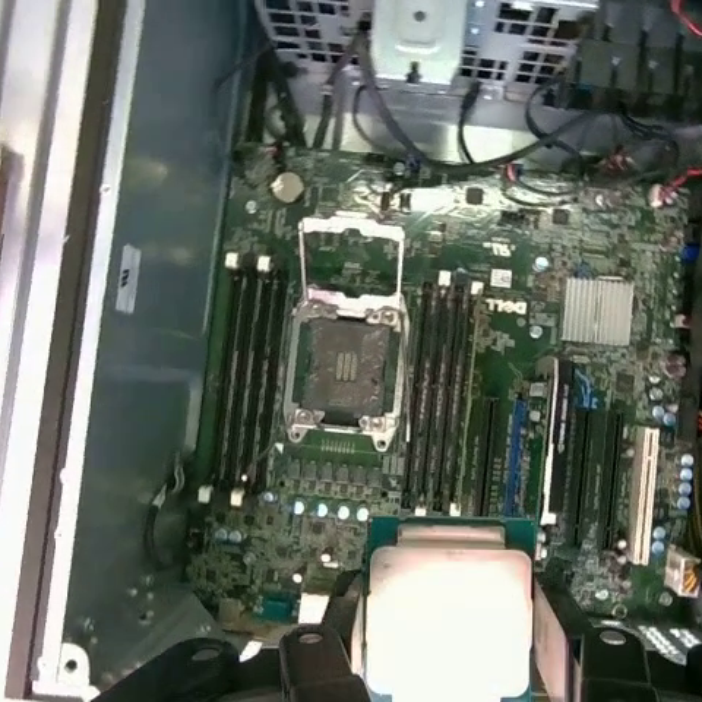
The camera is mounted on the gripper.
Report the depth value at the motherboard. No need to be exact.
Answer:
about 37 cm
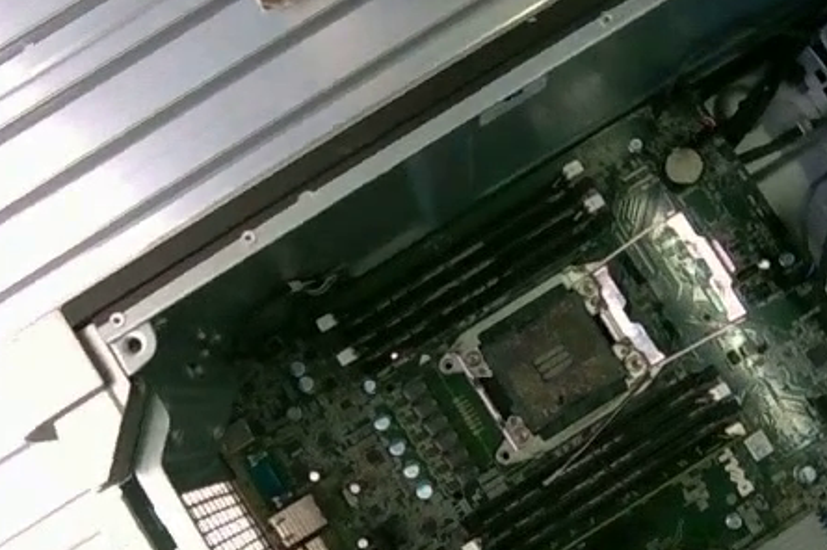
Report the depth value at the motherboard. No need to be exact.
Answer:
about 38 cm
